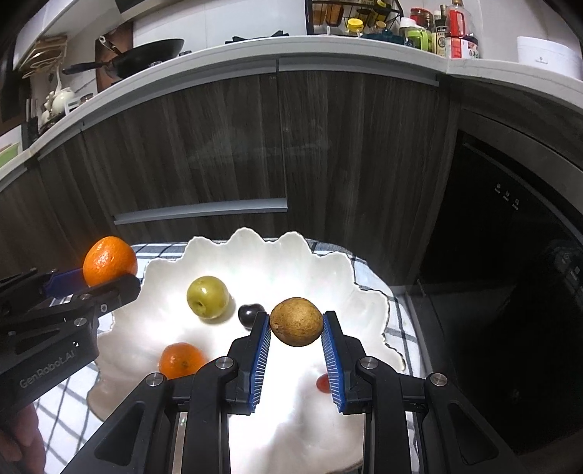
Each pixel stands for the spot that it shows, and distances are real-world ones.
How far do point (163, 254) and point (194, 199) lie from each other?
271mm

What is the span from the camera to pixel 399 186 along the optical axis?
0.546 meters

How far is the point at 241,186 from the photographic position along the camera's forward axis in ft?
1.878

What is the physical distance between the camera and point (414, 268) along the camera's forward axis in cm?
69.1

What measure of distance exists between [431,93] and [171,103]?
591 millimetres

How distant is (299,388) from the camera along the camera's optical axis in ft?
0.607

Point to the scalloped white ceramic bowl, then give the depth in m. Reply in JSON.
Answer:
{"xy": [254, 255], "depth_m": 0.280}

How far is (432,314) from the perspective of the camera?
0.567m

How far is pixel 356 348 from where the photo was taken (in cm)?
8.6

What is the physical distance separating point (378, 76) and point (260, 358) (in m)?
0.534

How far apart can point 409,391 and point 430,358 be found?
0.683m

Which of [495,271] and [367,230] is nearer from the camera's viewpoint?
[495,271]

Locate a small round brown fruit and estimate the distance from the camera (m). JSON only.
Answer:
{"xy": [296, 321], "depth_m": 0.103}

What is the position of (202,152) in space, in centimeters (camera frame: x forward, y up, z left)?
(51.6, 20.5, 21.2)

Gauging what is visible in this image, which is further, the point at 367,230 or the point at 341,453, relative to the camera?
the point at 367,230

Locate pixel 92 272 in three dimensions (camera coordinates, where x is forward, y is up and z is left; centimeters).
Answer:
(11.6, -2.1, 13.3)

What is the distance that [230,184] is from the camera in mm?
569

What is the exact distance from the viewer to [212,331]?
241 millimetres

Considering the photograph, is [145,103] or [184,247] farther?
[145,103]
